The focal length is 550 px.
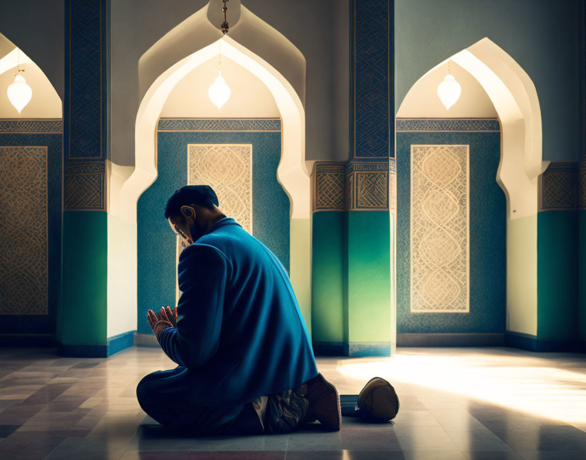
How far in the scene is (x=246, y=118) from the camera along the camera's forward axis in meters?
6.83

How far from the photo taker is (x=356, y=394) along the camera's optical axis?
12.1 ft

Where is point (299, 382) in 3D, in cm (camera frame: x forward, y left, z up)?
(267, -3, -74)

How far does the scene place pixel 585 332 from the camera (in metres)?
5.86

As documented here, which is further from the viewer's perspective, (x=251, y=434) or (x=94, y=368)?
(x=94, y=368)

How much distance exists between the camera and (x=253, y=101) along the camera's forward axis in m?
6.84

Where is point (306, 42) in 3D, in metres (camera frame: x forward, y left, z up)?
(5.81, -0.14, 1.97)

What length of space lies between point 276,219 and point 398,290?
1725mm

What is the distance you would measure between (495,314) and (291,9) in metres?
4.26

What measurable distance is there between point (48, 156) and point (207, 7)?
2664 millimetres

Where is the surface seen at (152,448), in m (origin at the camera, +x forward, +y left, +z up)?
(2.51, 0.64, -1.00)

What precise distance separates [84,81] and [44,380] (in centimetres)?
294

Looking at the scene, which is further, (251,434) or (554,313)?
(554,313)

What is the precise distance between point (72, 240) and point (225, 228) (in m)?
3.36

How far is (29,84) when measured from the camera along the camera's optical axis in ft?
21.8

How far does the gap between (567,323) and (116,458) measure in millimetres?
5170

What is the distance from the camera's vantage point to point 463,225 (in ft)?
22.2

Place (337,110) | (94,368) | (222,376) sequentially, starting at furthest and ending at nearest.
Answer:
(337,110), (94,368), (222,376)

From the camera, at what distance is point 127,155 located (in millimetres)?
5722

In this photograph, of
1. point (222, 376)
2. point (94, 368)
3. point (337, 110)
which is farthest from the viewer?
point (337, 110)

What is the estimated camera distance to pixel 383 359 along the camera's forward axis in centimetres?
540

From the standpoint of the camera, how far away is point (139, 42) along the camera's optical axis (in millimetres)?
5737

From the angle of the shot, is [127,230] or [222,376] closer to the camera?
[222,376]
